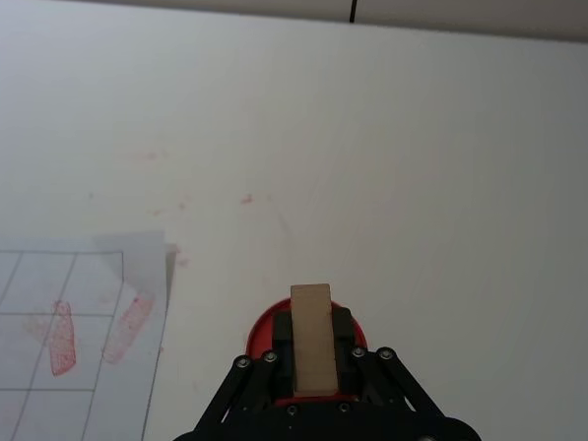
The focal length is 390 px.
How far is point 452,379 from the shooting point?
0.211 meters

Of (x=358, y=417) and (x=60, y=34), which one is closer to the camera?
(x=358, y=417)

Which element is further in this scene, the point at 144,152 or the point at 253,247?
the point at 144,152

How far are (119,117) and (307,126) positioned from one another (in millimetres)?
147

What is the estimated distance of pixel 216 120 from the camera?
308 mm

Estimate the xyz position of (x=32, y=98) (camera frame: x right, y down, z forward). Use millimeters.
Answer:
(-205, -95, 306)

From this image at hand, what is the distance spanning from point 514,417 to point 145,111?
12.67 inches

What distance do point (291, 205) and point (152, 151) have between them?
0.371 feet

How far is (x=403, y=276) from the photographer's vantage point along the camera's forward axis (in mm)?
245

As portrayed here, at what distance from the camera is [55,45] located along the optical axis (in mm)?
336

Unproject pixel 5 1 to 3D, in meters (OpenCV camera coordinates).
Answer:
(-0.266, -0.202, 0.363)

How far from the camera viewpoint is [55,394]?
19.9cm

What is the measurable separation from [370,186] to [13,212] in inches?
9.56

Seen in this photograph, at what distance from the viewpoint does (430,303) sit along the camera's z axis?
0.235 meters

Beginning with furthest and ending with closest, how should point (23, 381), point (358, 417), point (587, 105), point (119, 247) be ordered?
1. point (587, 105)
2. point (119, 247)
3. point (23, 381)
4. point (358, 417)

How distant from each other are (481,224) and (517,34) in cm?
25.3

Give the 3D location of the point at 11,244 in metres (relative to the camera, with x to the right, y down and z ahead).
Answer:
(-0.176, 0.015, 0.244)

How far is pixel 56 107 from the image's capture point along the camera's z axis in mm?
303

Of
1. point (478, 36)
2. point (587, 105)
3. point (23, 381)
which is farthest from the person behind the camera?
point (478, 36)

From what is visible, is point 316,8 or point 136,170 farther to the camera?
point 316,8

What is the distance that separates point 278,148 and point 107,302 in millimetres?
158

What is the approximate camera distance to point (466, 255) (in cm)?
25.5

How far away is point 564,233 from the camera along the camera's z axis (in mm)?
268
